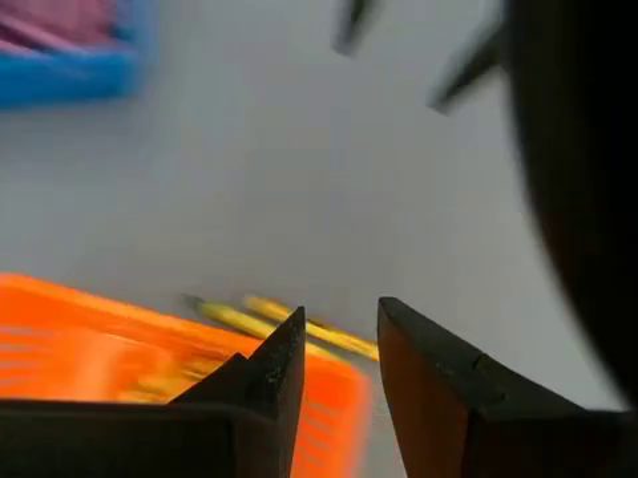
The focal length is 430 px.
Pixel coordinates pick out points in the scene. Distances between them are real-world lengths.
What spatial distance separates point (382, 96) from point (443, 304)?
0.137 meters

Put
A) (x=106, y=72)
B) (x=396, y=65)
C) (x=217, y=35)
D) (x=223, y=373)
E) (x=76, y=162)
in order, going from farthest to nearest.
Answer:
(x=396, y=65) > (x=217, y=35) > (x=76, y=162) > (x=106, y=72) > (x=223, y=373)

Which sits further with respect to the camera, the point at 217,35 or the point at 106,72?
the point at 217,35

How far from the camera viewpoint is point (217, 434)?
0.035 metres

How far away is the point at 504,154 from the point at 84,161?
0.261 meters

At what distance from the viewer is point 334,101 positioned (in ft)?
0.887

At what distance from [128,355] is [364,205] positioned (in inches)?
6.08

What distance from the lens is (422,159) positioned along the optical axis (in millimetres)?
278

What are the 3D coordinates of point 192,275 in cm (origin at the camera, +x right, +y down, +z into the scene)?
(-6.8, 2.0, 22.6)

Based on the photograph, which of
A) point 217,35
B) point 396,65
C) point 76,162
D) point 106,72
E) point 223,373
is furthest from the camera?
point 396,65

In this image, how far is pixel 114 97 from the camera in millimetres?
234

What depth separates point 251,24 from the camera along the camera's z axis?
0.267m

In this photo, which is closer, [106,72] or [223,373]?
[223,373]

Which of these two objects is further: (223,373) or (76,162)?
(76,162)

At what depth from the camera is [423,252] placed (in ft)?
0.868

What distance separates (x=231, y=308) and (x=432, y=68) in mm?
207

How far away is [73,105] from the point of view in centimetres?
22.7

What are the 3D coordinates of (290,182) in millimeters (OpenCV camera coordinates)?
(-17, -33, 252)

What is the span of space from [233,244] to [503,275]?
168 mm

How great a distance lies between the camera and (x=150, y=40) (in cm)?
24.7

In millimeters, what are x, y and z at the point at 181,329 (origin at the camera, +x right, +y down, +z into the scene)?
(-61, 40, 186)

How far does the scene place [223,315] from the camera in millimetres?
222

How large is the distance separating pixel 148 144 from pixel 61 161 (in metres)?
0.046
